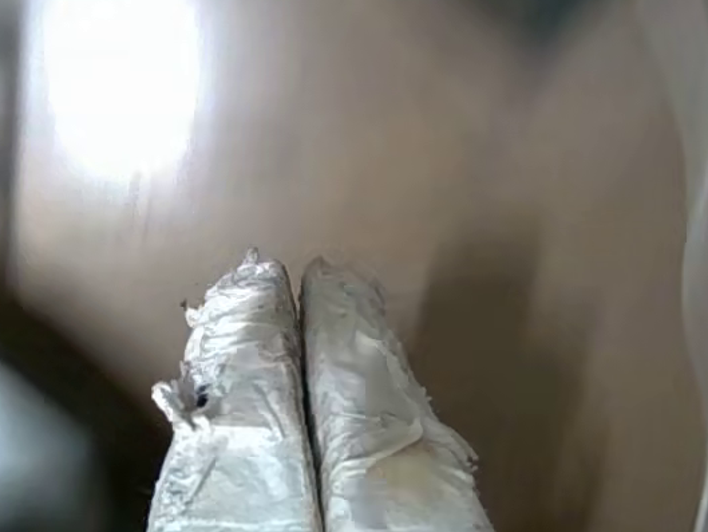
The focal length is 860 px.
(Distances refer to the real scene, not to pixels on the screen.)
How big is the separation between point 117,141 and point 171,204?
0.066 m

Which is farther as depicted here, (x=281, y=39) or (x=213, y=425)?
(x=281, y=39)

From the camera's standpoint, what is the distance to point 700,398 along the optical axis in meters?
0.768

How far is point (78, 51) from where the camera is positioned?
26.58 inches

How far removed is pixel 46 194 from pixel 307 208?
8.42 inches

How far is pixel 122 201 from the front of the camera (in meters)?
0.695

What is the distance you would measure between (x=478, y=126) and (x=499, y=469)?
11.51 inches

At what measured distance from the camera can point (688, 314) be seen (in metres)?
0.752

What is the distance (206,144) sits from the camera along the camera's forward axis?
694 mm

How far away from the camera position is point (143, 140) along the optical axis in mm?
689

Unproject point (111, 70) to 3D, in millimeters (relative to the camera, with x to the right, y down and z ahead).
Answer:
(-193, -155, 679)

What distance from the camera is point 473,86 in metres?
0.705

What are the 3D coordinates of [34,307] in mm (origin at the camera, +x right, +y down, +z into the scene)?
(-271, 34, 702)

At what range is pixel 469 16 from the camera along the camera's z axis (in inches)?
27.45

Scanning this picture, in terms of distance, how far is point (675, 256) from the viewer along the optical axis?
0.742m

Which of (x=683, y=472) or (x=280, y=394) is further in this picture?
(x=683, y=472)

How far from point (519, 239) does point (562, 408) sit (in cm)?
15.1

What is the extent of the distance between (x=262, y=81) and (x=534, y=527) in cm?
44.9

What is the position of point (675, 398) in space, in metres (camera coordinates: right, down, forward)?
(0.264, 0.113, 0.766)

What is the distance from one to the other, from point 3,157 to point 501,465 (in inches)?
19.49
